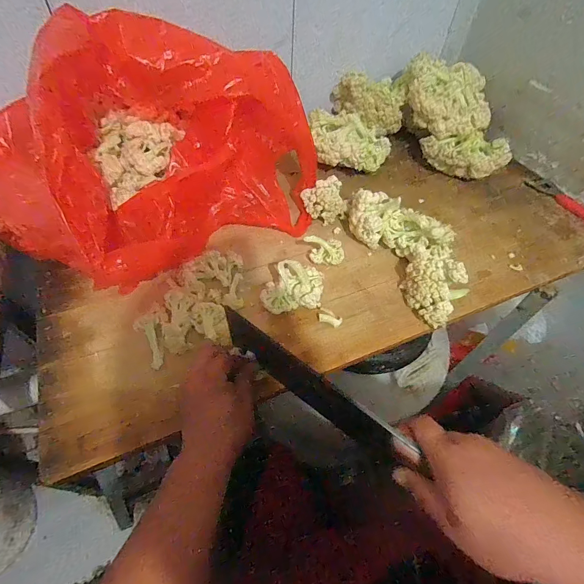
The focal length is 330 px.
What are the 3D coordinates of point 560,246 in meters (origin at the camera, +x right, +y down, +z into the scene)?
(0.486, -0.082, 0.603)

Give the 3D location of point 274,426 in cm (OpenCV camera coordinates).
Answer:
(-2.0, 15.7, 38.9)

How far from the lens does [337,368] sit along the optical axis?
44.8 cm

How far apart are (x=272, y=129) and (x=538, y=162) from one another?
61.5cm

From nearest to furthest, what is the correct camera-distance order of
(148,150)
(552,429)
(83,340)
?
(83,340) → (148,150) → (552,429)

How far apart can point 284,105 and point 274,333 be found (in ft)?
1.173

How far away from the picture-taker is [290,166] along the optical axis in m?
0.571

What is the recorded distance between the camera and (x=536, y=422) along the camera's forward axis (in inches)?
32.22

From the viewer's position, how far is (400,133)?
786 mm

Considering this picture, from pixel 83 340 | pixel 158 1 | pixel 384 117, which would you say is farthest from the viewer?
pixel 158 1

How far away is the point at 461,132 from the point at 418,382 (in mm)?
506

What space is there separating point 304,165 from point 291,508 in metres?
0.504

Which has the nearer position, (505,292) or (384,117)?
(505,292)

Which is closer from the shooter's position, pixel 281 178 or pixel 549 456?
pixel 281 178

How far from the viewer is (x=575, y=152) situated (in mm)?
670

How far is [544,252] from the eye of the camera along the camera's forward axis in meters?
0.595

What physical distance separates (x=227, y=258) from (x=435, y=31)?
76.7cm

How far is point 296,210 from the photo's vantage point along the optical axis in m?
0.596

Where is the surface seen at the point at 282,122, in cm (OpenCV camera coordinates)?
(-1.5, -27.2, 53.6)

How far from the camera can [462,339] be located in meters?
0.793

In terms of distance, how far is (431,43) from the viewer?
31.87 inches

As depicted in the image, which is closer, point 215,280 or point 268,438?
point 268,438

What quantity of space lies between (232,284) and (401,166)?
18.27 inches
